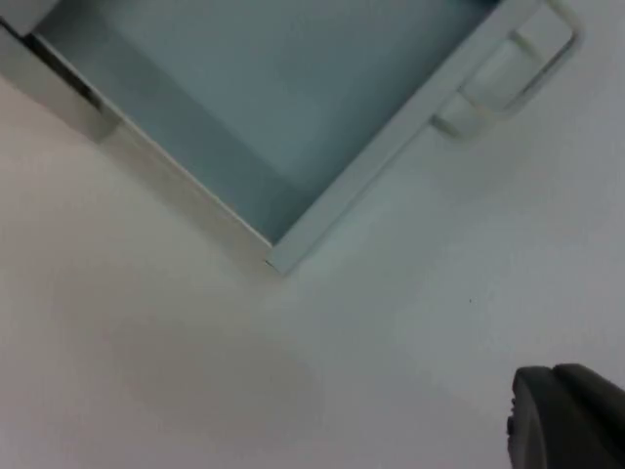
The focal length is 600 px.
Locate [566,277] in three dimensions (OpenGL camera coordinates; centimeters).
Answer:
(12.7, -1.6, -30.7)

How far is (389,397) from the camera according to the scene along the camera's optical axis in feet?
0.99

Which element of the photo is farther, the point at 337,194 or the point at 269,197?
the point at 269,197

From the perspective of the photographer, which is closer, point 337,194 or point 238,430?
point 337,194

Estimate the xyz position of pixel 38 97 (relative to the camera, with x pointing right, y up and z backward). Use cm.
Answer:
(-12.7, 6.8, -27.6)

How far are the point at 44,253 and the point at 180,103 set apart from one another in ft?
0.36

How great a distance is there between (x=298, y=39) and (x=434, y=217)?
0.420ft

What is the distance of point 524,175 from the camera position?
0.32m

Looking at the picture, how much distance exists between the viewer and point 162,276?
0.32 meters

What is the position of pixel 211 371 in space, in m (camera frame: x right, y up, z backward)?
(-0.055, -0.066, -0.313)

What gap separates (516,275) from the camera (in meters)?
0.31

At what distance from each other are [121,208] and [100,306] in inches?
2.14

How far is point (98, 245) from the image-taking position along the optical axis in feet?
1.08

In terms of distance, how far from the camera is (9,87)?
1.147 feet

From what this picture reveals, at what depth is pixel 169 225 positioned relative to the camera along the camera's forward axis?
12.91 inches

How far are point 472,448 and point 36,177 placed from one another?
0.27 metres

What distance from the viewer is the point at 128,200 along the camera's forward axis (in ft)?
1.09

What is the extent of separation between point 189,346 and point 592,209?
0.726 ft

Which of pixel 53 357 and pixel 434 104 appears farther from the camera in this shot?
pixel 53 357

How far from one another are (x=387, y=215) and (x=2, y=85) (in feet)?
0.77

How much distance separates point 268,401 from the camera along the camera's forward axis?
30.7cm
